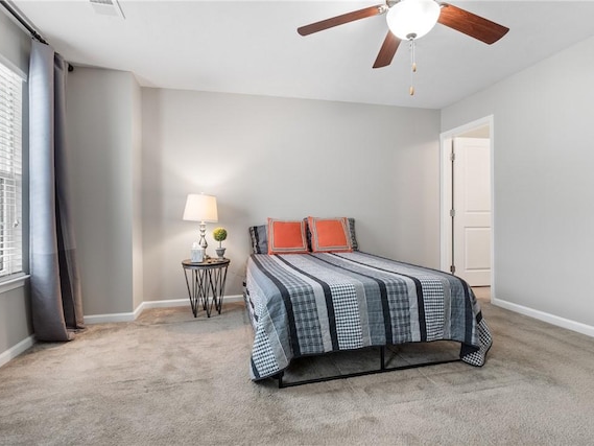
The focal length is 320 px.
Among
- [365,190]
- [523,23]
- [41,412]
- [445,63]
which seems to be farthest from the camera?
[365,190]

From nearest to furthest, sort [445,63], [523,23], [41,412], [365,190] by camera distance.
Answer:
[41,412] → [523,23] → [445,63] → [365,190]

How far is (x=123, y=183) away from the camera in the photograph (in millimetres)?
3029

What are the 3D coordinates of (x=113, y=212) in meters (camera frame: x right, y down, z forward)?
(-1.71, -0.10, 3.01)

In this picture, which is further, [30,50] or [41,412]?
[30,50]

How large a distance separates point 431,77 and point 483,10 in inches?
42.3

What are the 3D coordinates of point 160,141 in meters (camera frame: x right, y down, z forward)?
(-1.46, -0.87, 3.44)

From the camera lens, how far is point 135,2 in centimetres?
211

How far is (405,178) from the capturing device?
4.11 meters

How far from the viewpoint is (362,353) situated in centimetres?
221

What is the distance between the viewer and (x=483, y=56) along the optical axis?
2.79 meters

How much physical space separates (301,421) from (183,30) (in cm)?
267

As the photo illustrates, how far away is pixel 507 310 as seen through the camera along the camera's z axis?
126 inches

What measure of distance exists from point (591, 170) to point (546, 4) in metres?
1.30

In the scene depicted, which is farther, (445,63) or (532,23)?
(445,63)

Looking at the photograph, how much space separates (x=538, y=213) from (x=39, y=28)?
4375mm

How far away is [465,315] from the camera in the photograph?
6.49ft

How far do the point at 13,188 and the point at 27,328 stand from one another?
102 centimetres

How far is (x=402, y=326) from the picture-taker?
1.89 meters

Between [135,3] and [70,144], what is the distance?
1467 millimetres

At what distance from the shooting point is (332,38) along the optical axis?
249 centimetres

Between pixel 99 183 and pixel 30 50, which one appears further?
pixel 99 183

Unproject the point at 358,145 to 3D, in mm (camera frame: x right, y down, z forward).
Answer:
(768, -960, 3969)
